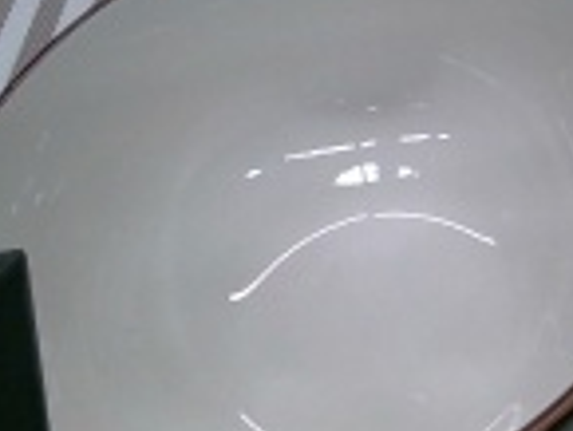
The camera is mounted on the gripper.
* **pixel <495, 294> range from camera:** 17 cm
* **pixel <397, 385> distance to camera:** 17 cm
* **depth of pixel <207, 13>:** 17 cm
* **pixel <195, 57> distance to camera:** 17 cm
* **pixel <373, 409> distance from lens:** 17 cm
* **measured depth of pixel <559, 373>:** 16 cm
